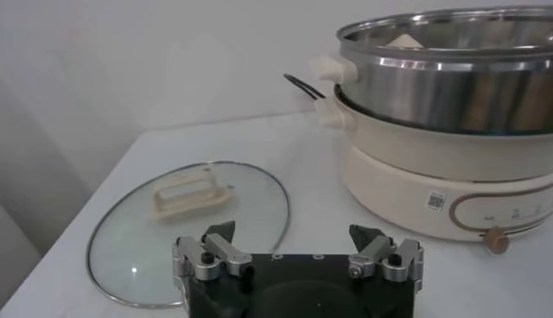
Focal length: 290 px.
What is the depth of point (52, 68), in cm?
60.0
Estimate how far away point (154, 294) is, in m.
0.30
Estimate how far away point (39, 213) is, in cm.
79.1
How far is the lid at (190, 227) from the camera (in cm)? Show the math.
Physical size ≈ 27.3 cm
Edges: (94, 283), (275, 179)
Size in pixels = √((275 − 94)² + (283 − 179)²) = 209 px
Depth = focal length × physical size ÷ size in pixels = 290 × 27.3 ÷ 209 = 37.9 cm
